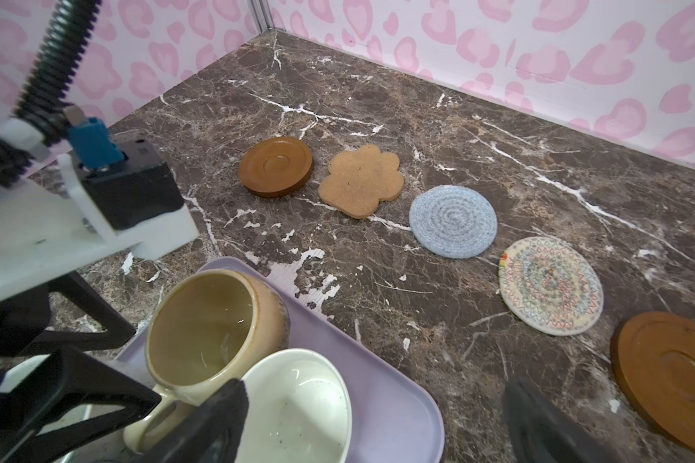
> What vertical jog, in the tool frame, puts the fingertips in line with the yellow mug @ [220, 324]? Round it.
Go 10 cm down.
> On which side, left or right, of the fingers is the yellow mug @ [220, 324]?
Going by the photo, left.
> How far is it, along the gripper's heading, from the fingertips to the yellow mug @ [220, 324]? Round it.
About 14 cm, forward only.
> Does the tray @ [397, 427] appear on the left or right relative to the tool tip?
Going by the photo, right.
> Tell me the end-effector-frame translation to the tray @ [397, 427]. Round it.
It's 2 cm right, 16 cm down and 8 cm forward in the gripper's frame.
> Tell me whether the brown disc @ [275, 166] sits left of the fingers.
Yes.
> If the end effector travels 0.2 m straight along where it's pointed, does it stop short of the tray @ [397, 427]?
No.
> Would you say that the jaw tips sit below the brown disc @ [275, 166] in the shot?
Yes.
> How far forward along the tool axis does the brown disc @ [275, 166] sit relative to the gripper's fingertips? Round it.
It's 35 cm.
